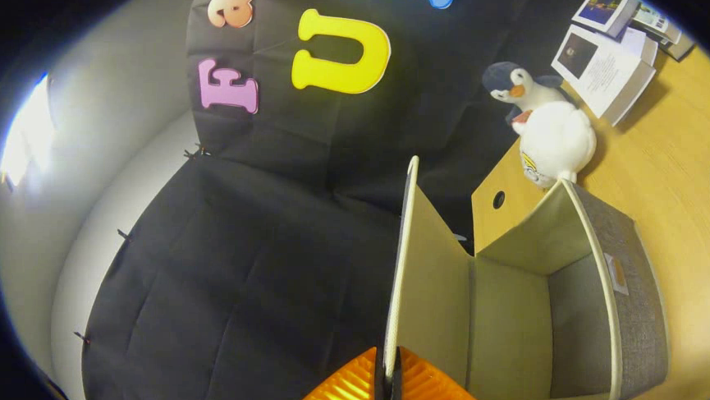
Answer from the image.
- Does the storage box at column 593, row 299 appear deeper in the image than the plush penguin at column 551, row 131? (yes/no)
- No
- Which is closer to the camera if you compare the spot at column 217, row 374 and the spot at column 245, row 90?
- Closer: the spot at column 217, row 374
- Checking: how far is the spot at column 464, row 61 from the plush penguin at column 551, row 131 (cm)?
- Around 41.1 centimeters.
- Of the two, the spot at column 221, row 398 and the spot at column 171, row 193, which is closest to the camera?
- The spot at column 221, row 398 is the nearer one.
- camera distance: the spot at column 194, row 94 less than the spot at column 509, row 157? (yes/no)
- No
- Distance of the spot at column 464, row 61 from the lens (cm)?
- That's 62.4 centimeters.
